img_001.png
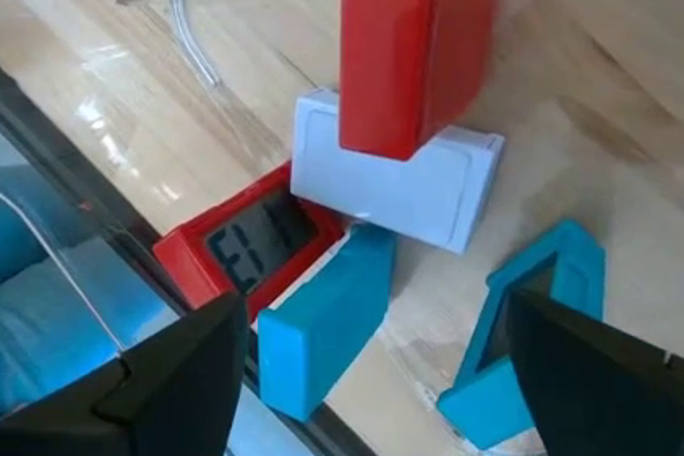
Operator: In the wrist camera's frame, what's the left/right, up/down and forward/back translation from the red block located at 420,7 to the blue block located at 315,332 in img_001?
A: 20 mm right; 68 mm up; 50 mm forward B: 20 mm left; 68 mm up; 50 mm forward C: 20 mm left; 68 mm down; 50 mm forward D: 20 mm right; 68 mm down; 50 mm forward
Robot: C: 20 mm left; 68 mm down; 50 mm forward
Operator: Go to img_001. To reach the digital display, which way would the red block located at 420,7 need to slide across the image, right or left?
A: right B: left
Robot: B: left
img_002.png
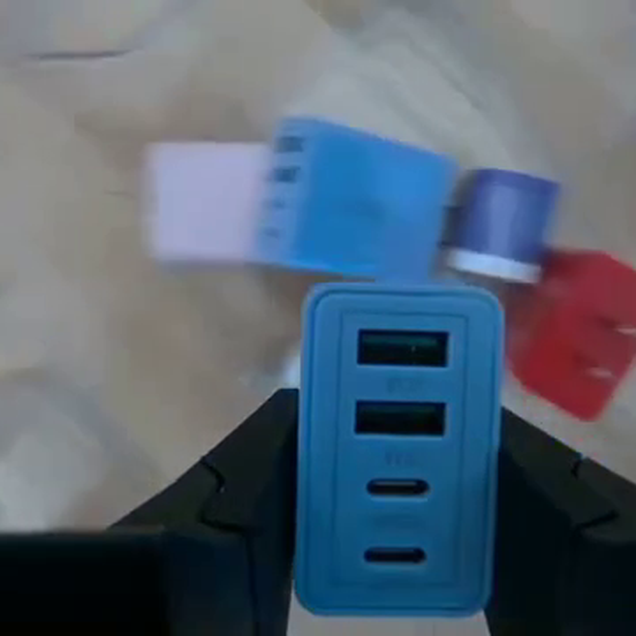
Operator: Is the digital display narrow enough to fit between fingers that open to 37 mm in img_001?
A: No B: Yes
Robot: B: Yes
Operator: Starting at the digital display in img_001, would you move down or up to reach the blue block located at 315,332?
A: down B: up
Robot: A: down
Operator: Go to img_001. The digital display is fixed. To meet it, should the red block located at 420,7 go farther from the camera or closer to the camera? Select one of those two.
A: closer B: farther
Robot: B: farther
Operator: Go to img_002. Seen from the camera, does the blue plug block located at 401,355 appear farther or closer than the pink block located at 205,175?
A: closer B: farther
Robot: A: closer
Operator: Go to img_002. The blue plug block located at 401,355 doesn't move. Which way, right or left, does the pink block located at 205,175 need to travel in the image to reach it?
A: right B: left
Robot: A: right
